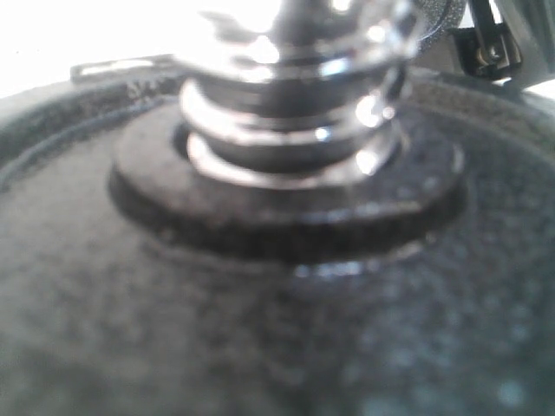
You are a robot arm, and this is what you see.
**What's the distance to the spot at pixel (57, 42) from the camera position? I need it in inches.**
9

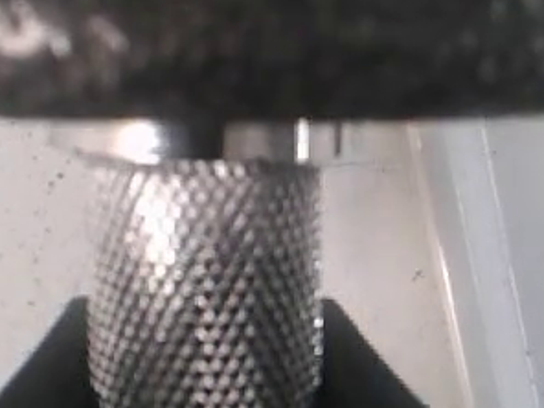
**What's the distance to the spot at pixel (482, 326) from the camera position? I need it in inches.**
8

